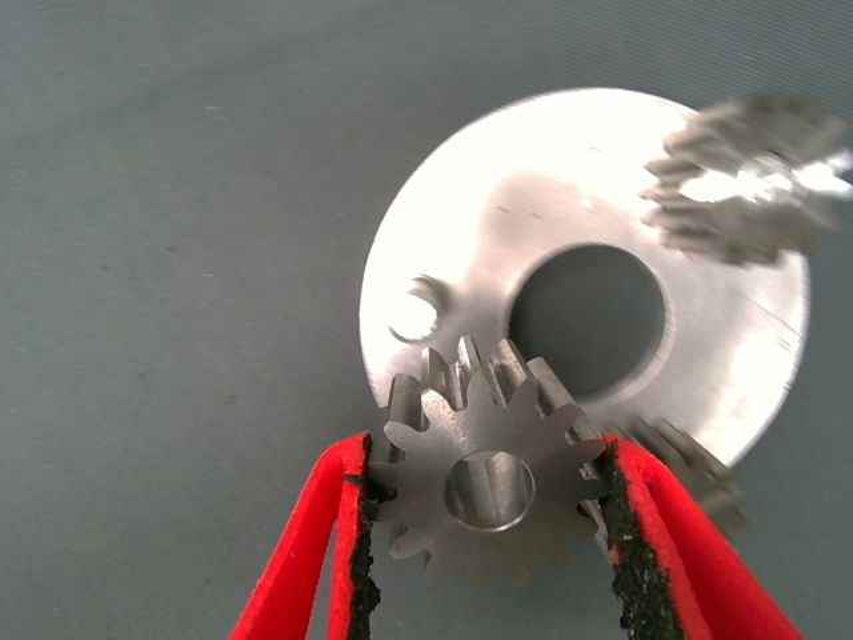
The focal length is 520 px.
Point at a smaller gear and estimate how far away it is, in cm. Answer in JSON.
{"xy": [485, 474], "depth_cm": 9.7}
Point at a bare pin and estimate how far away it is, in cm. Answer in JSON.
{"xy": [424, 304], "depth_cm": 15.8}
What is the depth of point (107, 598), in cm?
18.7
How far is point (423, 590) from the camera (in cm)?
19.3
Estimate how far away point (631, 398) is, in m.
0.172
